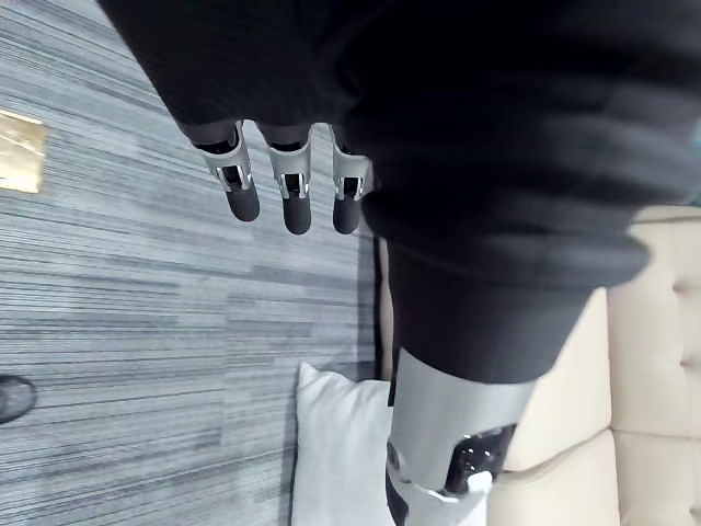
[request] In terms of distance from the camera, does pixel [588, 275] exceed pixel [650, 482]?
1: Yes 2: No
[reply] 2
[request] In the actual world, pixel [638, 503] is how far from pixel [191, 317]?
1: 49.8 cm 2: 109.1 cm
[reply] 2
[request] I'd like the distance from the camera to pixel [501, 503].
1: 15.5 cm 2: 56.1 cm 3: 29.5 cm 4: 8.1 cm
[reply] 2
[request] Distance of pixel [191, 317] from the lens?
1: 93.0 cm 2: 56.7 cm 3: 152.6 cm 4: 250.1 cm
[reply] 2
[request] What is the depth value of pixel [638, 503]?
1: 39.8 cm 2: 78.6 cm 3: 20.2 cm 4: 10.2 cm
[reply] 2
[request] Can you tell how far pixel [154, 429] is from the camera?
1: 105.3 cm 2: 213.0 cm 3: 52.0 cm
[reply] 3
